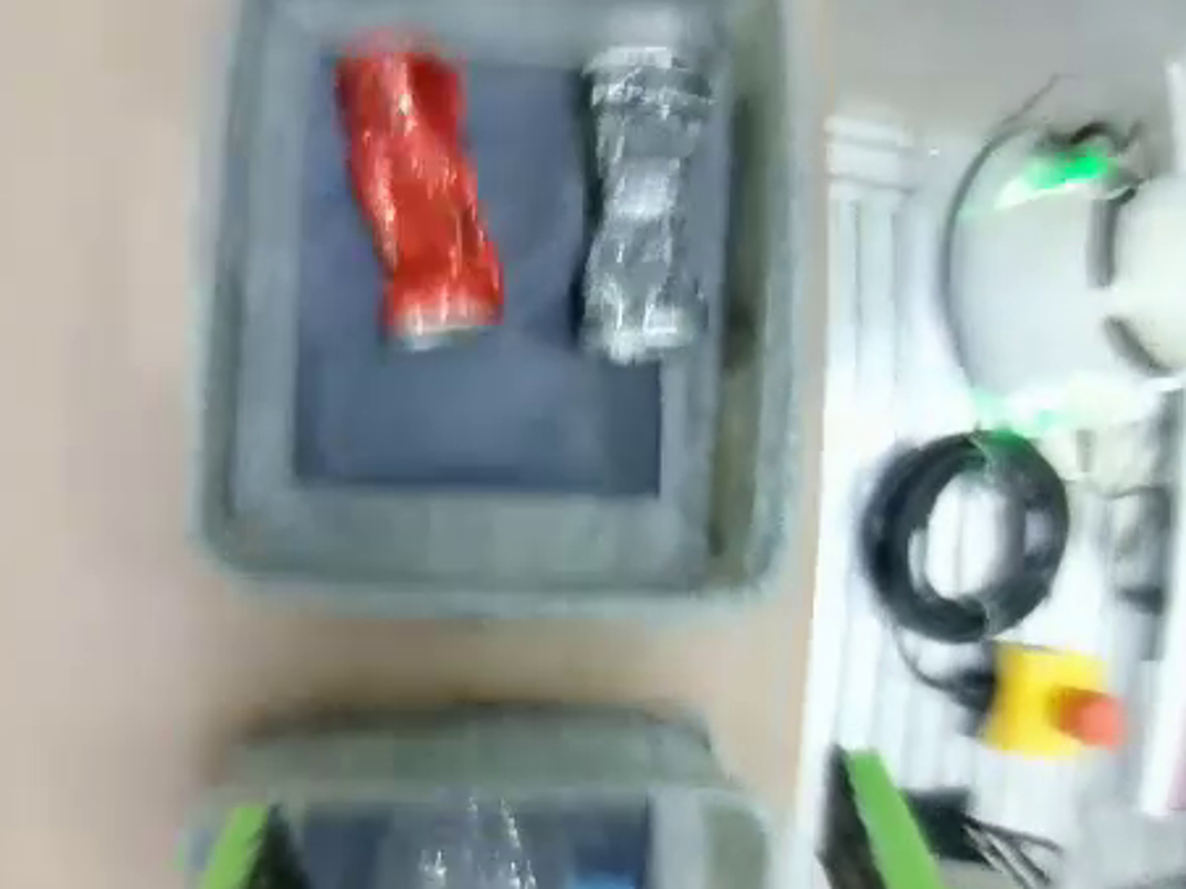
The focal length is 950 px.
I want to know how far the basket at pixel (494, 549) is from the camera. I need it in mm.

That's 400 mm.

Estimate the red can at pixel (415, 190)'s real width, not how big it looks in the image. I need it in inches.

Probably around 1.9 in.

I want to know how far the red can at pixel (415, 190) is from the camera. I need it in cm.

That's 34.9 cm.

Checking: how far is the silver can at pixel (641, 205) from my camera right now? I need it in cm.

About 36.5 cm from the camera.

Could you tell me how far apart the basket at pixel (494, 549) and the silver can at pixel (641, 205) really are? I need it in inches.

~6.1 in

